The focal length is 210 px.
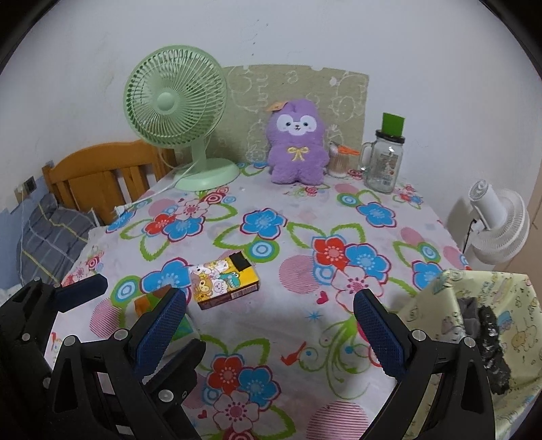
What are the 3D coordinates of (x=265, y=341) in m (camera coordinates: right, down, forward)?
(-0.004, 0.112, 0.192)

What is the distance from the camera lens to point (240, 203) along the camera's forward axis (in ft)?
1.317

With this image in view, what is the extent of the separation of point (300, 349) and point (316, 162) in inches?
14.84

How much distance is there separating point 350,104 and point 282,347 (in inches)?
22.21

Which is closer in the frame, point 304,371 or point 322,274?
point 304,371

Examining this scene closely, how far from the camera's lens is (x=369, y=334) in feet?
0.287

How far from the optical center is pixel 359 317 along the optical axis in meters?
0.101

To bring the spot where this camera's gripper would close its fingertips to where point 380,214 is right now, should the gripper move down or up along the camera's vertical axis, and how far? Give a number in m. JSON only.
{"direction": "up", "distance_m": 0.070}

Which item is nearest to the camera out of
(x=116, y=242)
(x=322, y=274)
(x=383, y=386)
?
(x=383, y=386)

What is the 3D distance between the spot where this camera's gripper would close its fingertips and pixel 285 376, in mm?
105

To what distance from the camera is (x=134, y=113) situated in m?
0.306

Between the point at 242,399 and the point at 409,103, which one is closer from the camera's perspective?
the point at 242,399

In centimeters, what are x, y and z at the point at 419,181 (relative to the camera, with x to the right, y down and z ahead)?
(49.0, -16.6, 54.1)

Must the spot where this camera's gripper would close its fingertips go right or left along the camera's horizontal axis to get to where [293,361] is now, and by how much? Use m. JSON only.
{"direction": "right", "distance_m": 0.022}

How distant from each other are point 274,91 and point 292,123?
13.0 cm

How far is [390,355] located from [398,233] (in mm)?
321

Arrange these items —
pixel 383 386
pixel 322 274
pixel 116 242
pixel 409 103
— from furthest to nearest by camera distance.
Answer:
1. pixel 409 103
2. pixel 116 242
3. pixel 322 274
4. pixel 383 386

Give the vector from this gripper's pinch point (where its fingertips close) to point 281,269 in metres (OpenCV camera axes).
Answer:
(0.015, 0.012, 0.140)

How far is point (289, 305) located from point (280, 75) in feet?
1.726

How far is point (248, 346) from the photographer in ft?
0.615

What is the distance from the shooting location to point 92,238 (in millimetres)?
481

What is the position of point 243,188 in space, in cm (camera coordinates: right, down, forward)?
(-5.7, -9.5, 45.0)

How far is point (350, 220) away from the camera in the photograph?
13.90 inches

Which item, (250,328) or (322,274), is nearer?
(250,328)

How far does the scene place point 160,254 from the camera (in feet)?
0.957

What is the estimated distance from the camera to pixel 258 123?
20.41 inches

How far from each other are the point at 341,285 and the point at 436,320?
0.455 ft
